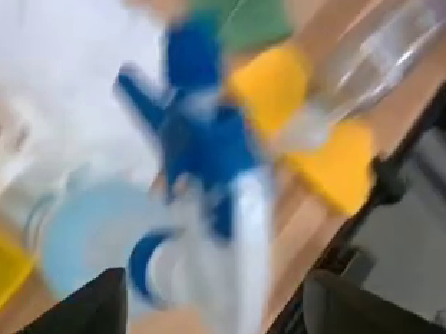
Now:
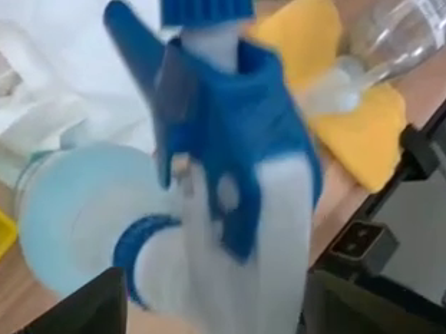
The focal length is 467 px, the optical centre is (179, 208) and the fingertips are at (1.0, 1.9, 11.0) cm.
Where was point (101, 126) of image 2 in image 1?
[101, 169]
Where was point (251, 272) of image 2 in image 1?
[231, 250]
